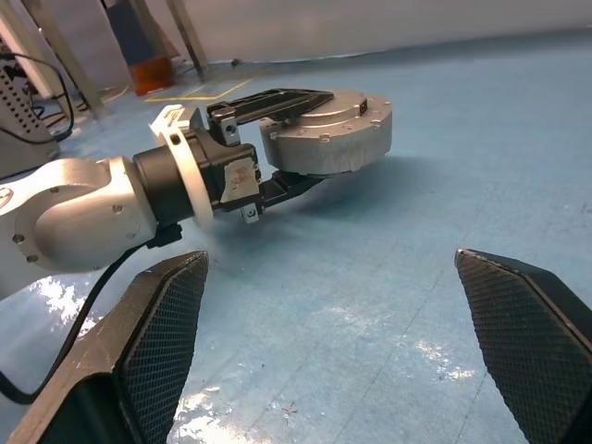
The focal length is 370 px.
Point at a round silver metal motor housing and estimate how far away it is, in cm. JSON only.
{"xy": [346, 134], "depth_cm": 23.6}
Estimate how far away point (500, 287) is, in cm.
8.2
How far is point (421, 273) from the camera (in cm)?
21.3
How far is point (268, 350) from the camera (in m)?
0.20
